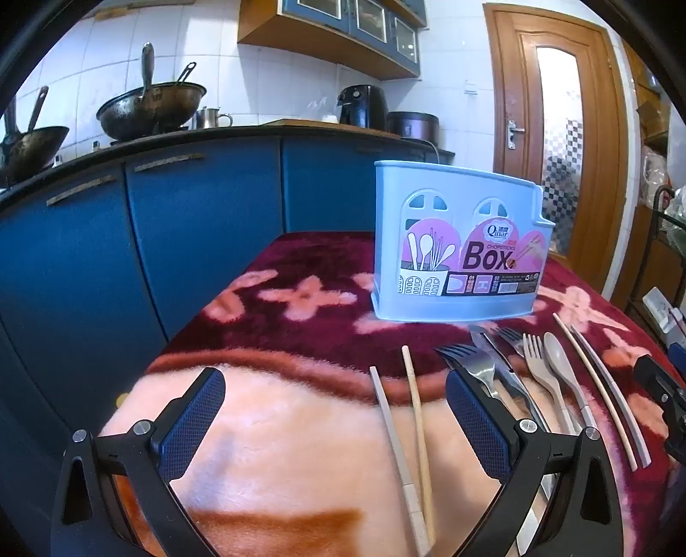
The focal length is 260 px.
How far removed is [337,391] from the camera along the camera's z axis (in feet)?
0.51

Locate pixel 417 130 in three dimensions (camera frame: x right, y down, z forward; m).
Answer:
(0.436, -0.892, 1.199)

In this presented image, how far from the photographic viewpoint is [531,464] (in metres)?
0.04

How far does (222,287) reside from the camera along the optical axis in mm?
593

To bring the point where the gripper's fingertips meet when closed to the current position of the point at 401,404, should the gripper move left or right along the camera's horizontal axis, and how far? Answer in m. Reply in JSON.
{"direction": "right", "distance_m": 0.038}

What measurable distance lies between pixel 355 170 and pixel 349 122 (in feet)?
1.44

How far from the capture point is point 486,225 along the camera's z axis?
19.0 centimetres

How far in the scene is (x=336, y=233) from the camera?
19.14 inches

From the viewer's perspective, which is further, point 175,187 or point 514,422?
point 175,187

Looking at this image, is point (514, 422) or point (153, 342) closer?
point (514, 422)

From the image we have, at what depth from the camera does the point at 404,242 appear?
205mm

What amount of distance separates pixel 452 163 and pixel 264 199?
1312 mm

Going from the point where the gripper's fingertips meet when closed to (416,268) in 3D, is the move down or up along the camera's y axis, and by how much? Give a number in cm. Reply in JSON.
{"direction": "up", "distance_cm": 5.6}

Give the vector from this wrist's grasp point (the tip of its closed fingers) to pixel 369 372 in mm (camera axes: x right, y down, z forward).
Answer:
(21, 18, 39)

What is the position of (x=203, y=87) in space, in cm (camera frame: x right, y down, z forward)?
(-36.3, -55.7, 48.3)

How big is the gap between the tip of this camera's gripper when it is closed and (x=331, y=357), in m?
0.06

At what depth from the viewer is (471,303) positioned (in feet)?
0.74

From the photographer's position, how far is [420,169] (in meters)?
0.18

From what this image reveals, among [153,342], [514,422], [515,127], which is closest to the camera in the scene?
[514,422]

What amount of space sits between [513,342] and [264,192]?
0.60 metres

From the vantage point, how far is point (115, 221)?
351 mm

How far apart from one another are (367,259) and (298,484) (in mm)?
314

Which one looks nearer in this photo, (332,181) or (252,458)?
(252,458)

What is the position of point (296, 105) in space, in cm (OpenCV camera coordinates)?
(-20.5, -92.6, 105.2)

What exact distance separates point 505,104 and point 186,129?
1572 millimetres

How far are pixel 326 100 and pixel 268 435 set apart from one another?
1.25 m

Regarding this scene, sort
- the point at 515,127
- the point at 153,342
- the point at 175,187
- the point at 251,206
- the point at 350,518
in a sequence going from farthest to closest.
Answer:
the point at 515,127
the point at 251,206
the point at 153,342
the point at 175,187
the point at 350,518
